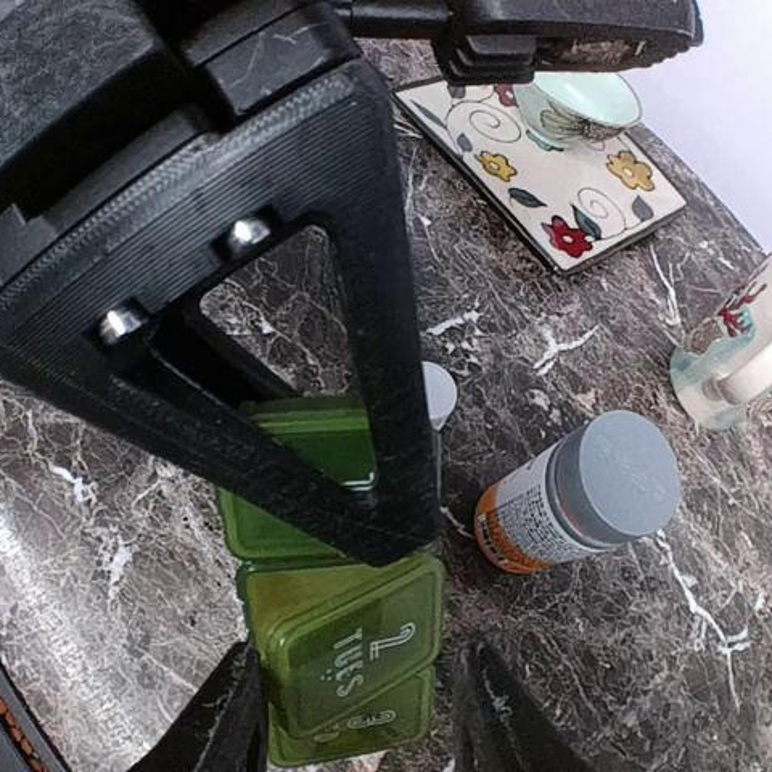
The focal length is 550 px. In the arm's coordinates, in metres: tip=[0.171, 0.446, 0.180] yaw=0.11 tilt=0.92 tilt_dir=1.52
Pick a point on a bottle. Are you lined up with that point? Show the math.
Bottle: at (602, 489)
Where the gripper would land if lowered straight down: (354, 665)
Gap right in the image: about 0.101 m
Gap up in the image: about 0.053 m
Image right, in the arm's axes = (cos(yaw), sin(yaw)) = (cos(0.11), sin(0.11)) = (0.994, 0.110)
Image up, in the arm's axes = (-sin(yaw), cos(yaw)) = (-0.110, 0.994)
Move = gap right * image right + gap up * image up = 0.101 * (0.994, 0.110) + 0.053 * (-0.110, 0.994) = (0.095, 0.064) m
Goal = tip + move = (0.171, 0.446) + (0.095, 0.064) = (0.266, 0.510) m
Distance to move = sqrt(0.095^2 + 0.064^2) = 0.115 m
Lined up (within 0.02 m)? 0.115 >= 0.02, so no
